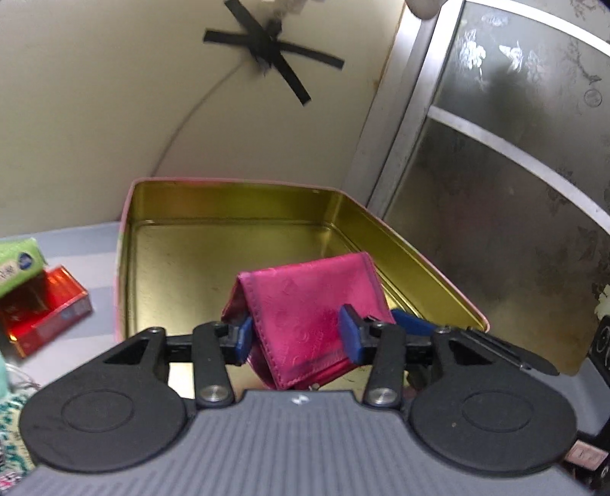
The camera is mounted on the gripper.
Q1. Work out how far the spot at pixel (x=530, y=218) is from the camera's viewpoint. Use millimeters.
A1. ~342 mm

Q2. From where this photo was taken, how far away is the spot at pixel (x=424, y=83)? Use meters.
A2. ~0.417 m

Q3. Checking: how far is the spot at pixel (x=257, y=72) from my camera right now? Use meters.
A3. ~0.323 m

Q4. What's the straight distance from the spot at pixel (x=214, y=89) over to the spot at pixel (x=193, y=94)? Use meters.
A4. ~0.028 m

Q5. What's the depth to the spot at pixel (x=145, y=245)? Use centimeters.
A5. ~28.1 cm

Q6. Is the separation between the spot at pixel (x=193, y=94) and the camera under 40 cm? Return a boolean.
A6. true

